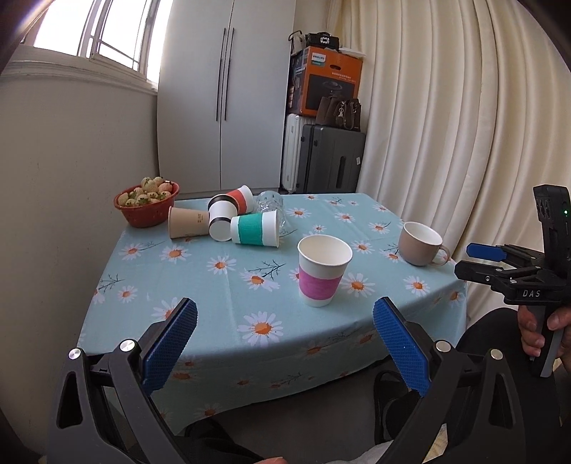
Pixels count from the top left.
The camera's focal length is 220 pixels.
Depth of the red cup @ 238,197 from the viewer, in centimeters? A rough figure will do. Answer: Its depth is about 52cm.
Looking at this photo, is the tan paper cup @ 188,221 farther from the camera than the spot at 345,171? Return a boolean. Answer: False
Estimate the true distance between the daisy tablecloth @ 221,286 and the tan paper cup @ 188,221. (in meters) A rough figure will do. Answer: Roughly 0.17m.
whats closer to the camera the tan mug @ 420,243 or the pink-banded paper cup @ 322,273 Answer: The pink-banded paper cup sits closer.
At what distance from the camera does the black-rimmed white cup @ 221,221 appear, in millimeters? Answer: Roughly 427mm from the viewpoint.
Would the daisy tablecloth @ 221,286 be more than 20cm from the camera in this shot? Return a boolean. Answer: True
